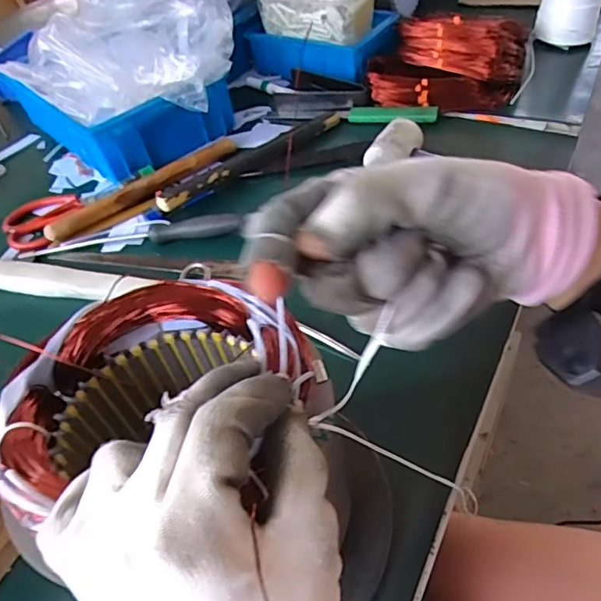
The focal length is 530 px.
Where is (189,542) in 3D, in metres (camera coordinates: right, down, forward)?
(-0.033, 0.073, 0.159)

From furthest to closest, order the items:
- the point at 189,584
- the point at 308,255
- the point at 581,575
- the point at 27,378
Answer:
the point at 581,575 → the point at 27,378 → the point at 308,255 → the point at 189,584

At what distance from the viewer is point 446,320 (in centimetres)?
20.1

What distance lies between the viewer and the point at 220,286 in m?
0.277

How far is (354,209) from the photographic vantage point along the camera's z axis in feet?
0.595

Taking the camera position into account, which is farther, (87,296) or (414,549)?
(87,296)

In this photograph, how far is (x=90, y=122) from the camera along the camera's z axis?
62.4 cm

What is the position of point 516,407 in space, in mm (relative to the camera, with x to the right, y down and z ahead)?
(457, 228, 1055)

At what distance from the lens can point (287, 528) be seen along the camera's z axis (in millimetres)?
179

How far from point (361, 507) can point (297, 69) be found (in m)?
0.630

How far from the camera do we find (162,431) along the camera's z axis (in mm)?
189

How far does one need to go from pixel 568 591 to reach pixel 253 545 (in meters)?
0.434

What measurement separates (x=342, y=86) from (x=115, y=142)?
11.67 inches

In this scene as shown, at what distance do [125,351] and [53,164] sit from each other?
52.4cm

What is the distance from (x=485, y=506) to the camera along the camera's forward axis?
1.064 m

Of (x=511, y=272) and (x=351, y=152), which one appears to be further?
(x=351, y=152)

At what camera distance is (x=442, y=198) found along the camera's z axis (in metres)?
0.186

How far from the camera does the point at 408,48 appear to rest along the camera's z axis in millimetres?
720

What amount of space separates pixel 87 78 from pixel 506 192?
0.564 m

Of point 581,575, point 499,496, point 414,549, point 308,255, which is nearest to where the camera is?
point 308,255

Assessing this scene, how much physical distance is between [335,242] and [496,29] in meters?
0.651

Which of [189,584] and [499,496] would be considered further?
[499,496]

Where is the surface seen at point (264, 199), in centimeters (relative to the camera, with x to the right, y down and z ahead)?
(-4.0, -12.0, 64.9)
